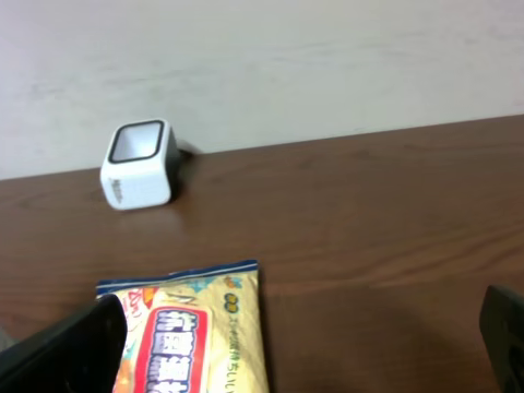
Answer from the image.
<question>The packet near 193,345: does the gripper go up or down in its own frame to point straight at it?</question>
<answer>Down</answer>
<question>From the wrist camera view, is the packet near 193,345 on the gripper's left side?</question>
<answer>Yes</answer>
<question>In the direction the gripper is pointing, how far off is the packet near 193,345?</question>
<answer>Approx. 9.9 cm</answer>
